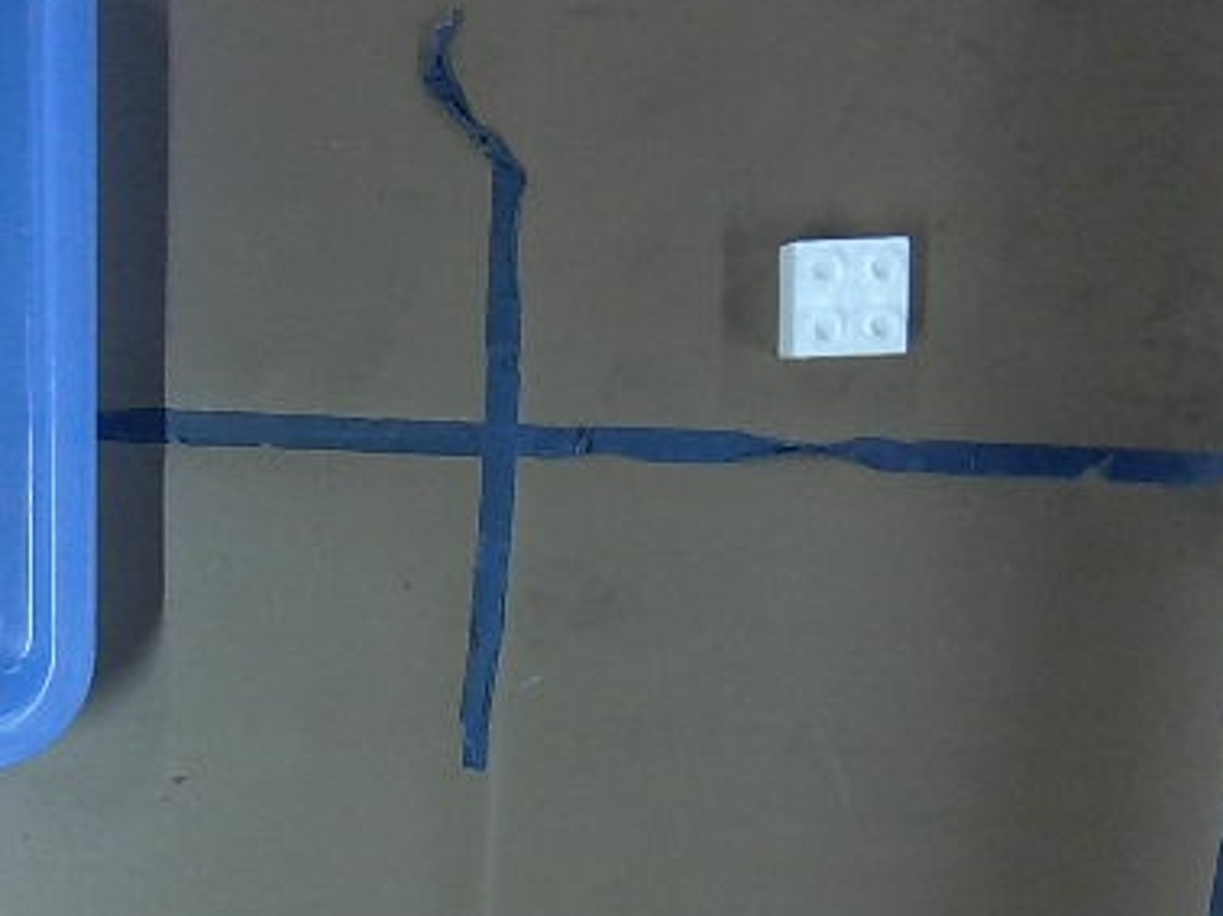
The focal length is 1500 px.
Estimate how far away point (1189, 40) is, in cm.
42.2
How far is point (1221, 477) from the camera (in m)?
0.446
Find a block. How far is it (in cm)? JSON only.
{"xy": [846, 309], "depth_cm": 41.9}
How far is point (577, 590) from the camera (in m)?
0.456
